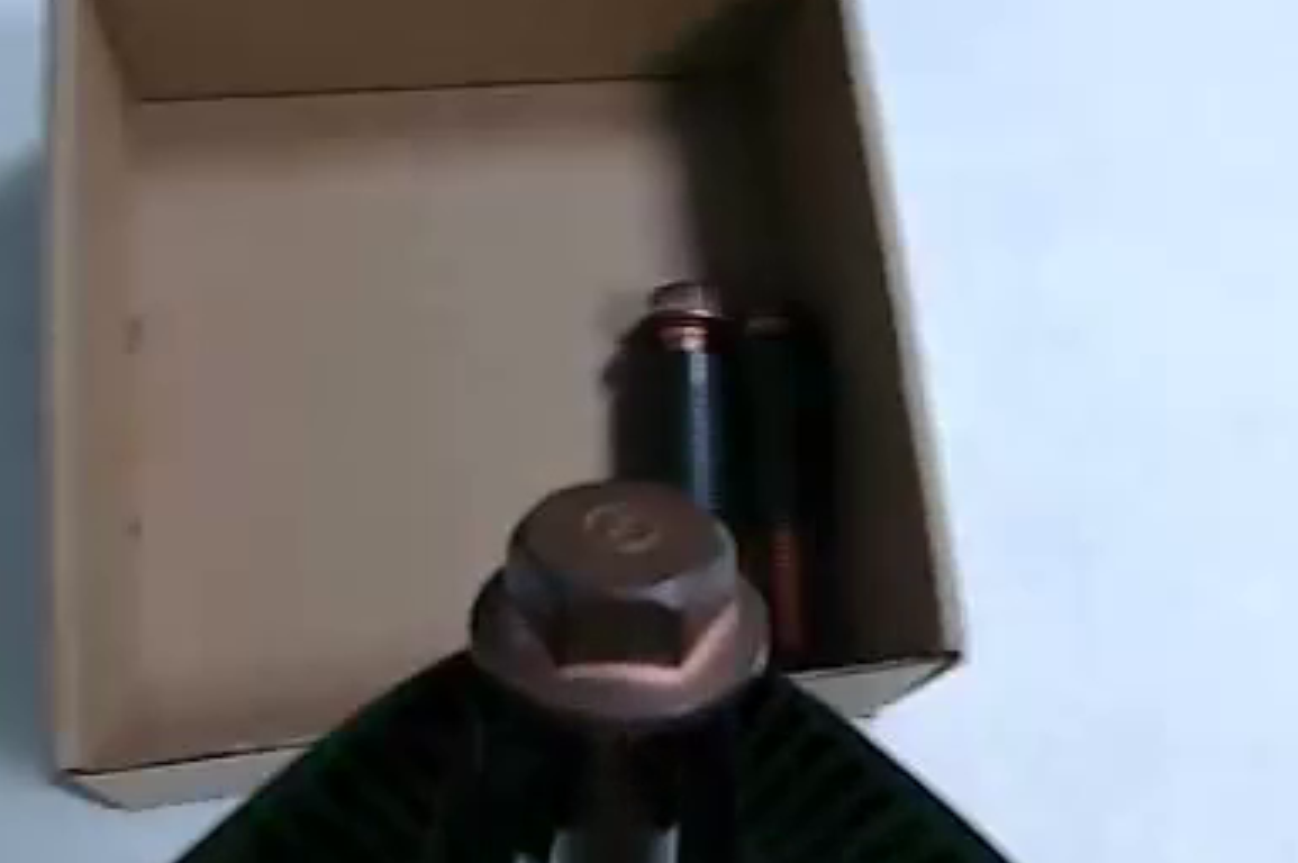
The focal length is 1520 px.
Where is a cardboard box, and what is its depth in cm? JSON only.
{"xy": [379, 183], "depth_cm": 34.4}
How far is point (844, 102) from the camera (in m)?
0.319
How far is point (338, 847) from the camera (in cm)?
10.3
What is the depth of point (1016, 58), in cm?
38.5
